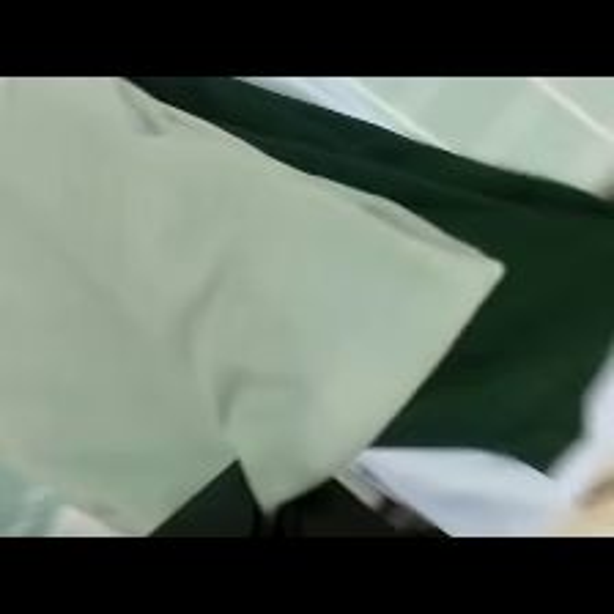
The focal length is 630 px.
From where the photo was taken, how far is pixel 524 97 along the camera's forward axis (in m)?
0.34

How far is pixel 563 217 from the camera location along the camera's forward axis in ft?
1.19

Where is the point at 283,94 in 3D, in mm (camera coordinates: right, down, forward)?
(9, -134, 339)

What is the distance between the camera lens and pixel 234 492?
15.5cm

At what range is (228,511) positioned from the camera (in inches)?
5.65

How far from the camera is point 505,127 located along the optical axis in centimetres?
34.7

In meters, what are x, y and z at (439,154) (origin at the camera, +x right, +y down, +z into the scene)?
(0.097, -0.105, 0.352)

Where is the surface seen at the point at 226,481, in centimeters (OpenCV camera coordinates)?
(-1.0, 3.6, 16.2)

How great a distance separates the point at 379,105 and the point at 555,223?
0.402ft

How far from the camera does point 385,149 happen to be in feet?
1.15

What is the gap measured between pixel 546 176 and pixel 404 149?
83mm

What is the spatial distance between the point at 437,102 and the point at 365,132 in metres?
0.04

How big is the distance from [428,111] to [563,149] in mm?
80

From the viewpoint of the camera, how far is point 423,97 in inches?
13.41

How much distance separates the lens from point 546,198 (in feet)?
1.18

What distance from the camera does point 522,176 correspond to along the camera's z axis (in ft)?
1.17

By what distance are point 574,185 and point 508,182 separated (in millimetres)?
38
